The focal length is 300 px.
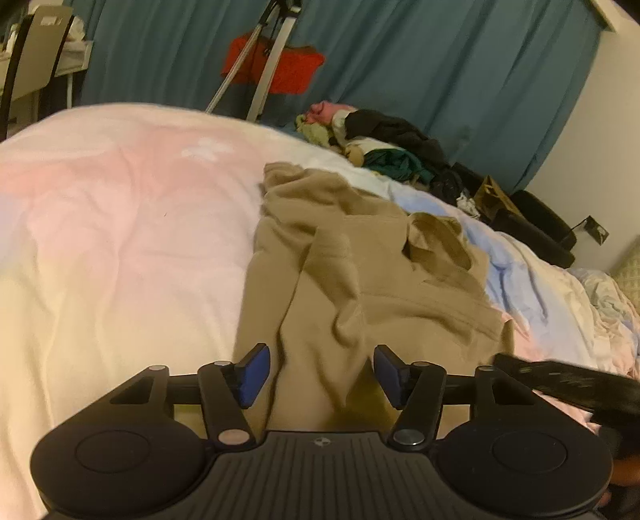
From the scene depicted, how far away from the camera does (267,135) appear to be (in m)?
0.42

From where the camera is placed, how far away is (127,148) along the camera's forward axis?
0.810ft

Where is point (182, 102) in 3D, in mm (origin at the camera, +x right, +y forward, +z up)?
(-629, 1080, 806)

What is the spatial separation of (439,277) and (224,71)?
1.09 m

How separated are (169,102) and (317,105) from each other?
684mm

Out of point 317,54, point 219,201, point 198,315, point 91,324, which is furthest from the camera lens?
point 317,54

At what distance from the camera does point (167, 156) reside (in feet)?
0.89

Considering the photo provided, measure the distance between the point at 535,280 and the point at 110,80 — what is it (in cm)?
174.9

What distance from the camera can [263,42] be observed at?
27.61 inches

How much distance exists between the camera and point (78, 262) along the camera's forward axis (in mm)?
147

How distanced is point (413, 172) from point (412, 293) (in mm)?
979

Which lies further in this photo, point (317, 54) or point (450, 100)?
point (450, 100)

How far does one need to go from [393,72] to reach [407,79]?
0.242 feet

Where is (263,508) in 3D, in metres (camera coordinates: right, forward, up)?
(-0.011, 0.042, -0.042)

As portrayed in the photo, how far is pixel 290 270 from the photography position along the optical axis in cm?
20.6

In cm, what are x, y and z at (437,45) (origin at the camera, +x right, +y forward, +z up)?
(55.3, 101.3, 110.7)

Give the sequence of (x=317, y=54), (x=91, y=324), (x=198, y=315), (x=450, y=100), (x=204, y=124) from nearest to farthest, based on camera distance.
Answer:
(x=91, y=324), (x=198, y=315), (x=204, y=124), (x=317, y=54), (x=450, y=100)

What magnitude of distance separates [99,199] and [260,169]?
19.1 centimetres

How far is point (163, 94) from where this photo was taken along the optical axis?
1038 mm

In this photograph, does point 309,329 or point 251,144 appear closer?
point 309,329

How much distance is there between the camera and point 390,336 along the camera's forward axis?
7.52 inches

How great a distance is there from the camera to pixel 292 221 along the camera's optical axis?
242 millimetres

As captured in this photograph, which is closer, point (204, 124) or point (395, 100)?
point (204, 124)
